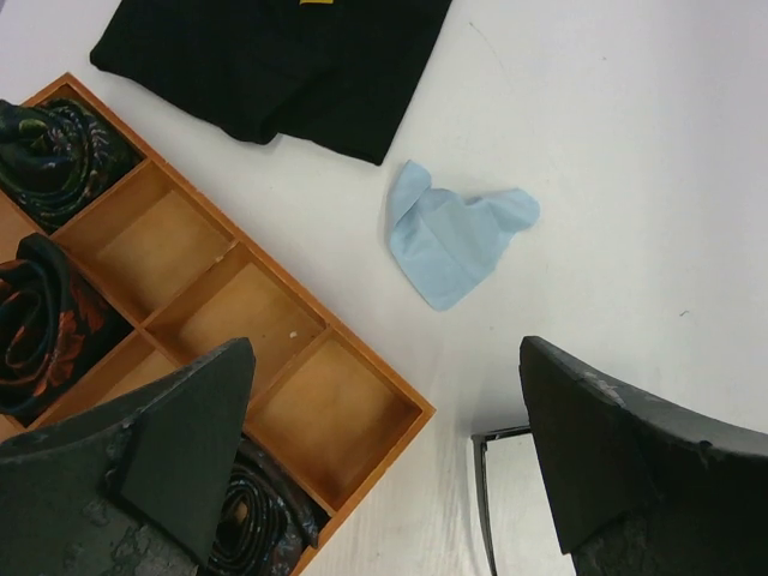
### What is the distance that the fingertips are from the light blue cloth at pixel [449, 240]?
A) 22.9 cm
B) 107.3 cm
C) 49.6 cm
A) 22.9 cm

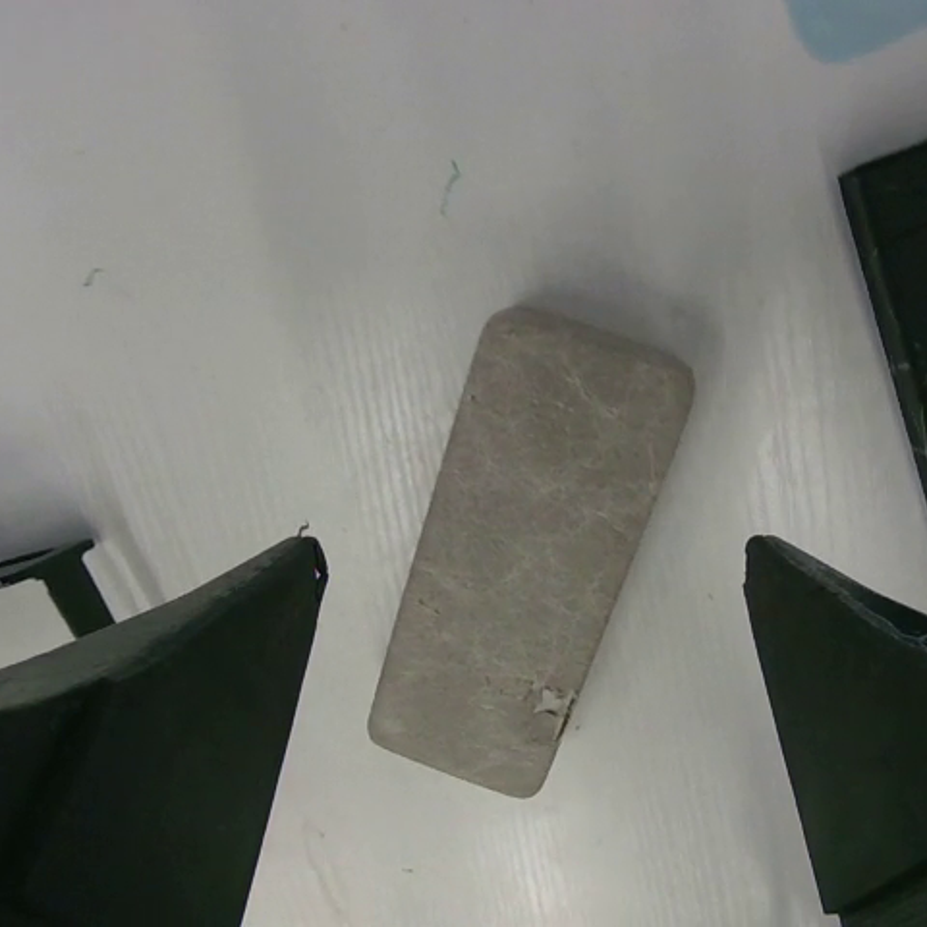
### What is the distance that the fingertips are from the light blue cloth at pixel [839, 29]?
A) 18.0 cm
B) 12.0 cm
A) 18.0 cm

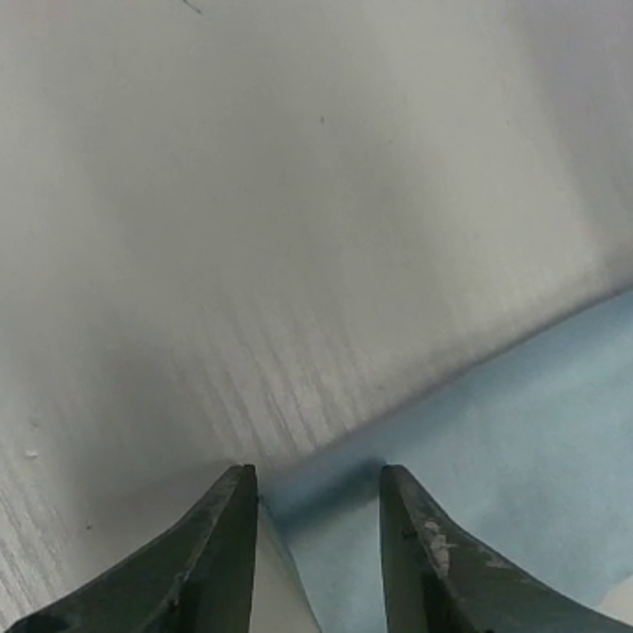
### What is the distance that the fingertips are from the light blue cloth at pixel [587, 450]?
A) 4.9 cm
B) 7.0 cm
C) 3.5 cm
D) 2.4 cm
B) 7.0 cm

